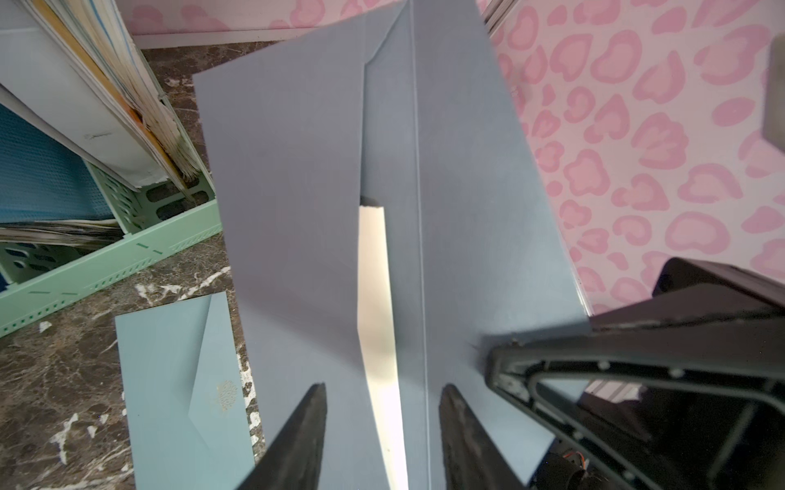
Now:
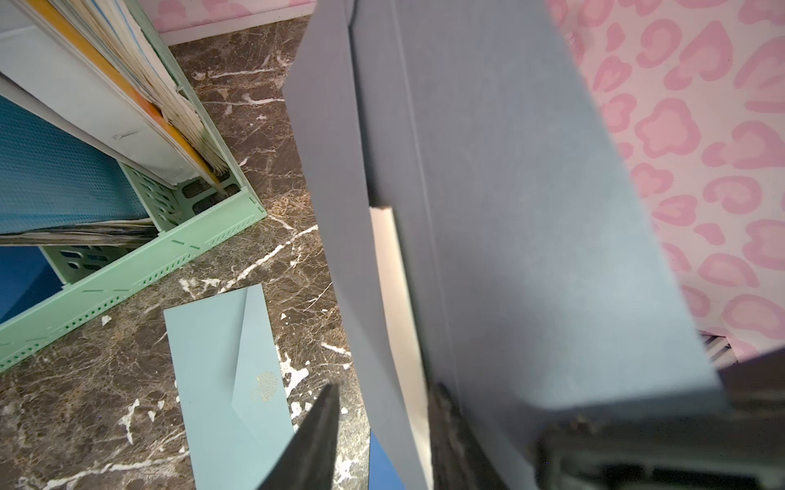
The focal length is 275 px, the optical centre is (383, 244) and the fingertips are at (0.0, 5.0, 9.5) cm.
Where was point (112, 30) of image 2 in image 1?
[110, 43]
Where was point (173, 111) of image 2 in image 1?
[153, 118]
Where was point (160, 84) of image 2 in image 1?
[145, 93]
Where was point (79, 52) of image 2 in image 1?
[78, 61]
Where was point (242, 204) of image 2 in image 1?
[213, 211]
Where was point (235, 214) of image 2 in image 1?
[205, 221]
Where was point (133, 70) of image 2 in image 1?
[122, 78]
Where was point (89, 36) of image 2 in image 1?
[88, 47]
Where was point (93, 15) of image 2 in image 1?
[95, 29]
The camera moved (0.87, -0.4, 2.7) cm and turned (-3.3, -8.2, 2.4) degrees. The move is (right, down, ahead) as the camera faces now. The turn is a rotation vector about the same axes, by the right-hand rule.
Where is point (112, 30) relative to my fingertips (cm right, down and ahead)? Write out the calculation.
In image 1: (110, 43)
Lens distortion: small
Corrected for the turn = (110, 43) rotated by (3.3, 8.2, -2.4) degrees = (163, 54)
Parallax in x = 163 − 112 = 51 px
Pixels from centre = 163 − 383 = -220 px
Depth = (focal length × move right − pixels from centre × move ahead) / parallax = (275 × 0.87 − (-220) × 2.7) / 51 = (239.25 − (-594)) / 51 = 833.25 / 51 = 16.3 cm
Right of the camera ≈ -16.1 cm
Down from the camera ≈ -12.0 cm
Offset = (right, down, depth) − fingertips = (-16.1, -12.0, 16.3) − (0.0, 5.0, 9.5) = (-16.1, -17.0, 6.8) cm
Between the fingers? no
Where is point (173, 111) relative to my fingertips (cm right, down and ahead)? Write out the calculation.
In image 1: (153, 118)
Lens distortion: small
Corrected for the turn = (153, 118) rotated by (3.3, 8.2, -2.4) degrees = (204, 121)
Parallax in x = 204 − 173 = 31 px
Pixels from centre = 204 − 383 = -179 px
Depth = (focal length × move right − pixels from centre × move ahead) / parallax = (275 × 0.87 − (-179) × 2.7) / 31 = (239.25 − (-483.3)) / 31 = 722.55 / 31 = 23.3 cm
Right of the camera ≈ -17.9 cm
Down from the camera ≈ -10.6 cm
Offset = (right, down, depth) − fingertips = (-17.9, -10.6, 23.3) − (0.0, 5.0, 9.5) = (-17.9, -15.6, 13.8) cm
Between the fingers? no
